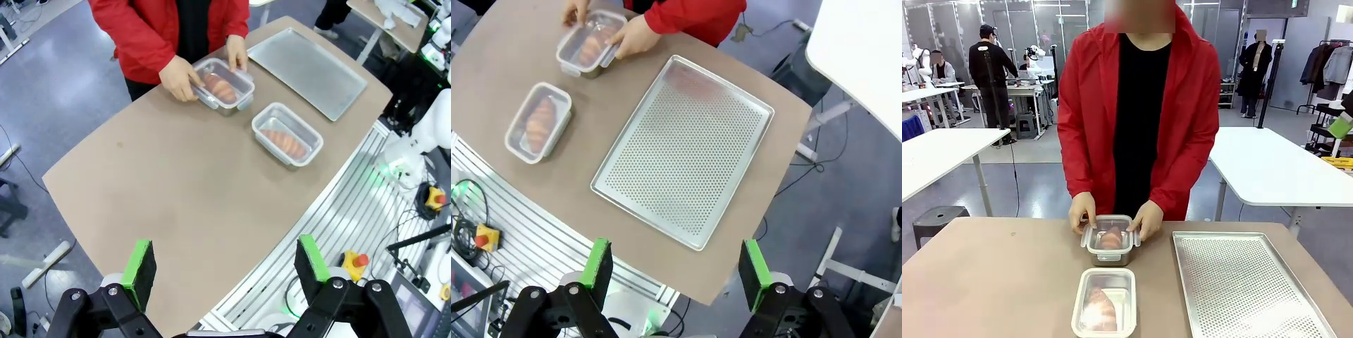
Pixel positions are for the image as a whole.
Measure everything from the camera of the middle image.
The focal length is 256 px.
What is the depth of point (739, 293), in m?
1.463
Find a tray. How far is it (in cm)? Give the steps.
Position in the image: (683, 150)
Opposite edges: (644, 221), (724, 79)
Size in the image = sqrt((724 - 644)^2 + (221 - 79)^2) = 163 px
Actual size: about 40.9 cm
Distance from the camera = focal length * actual size / size in the image = 256 * 40.9 / 163 = 64.2 cm
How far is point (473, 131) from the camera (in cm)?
59.7
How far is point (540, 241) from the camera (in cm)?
71.2
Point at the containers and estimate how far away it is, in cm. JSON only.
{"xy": [540, 122], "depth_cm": 57.4}
